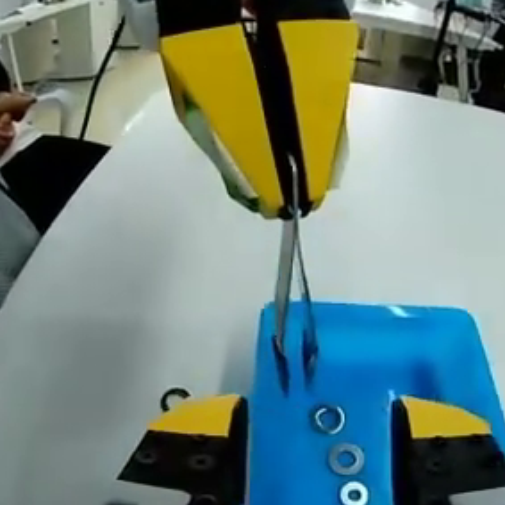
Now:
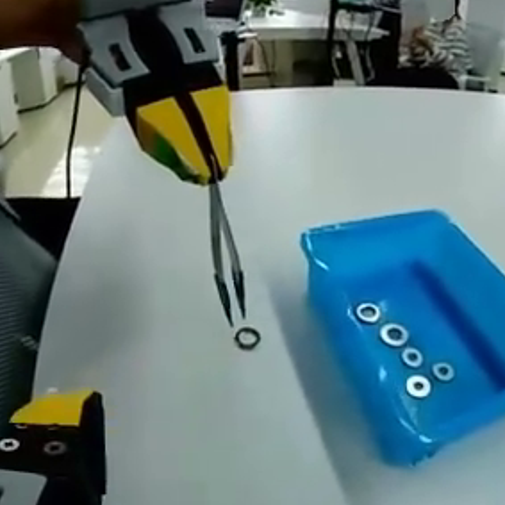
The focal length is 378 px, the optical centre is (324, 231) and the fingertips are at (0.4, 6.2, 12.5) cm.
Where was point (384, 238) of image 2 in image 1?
[393, 329]
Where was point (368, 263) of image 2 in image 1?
[363, 354]
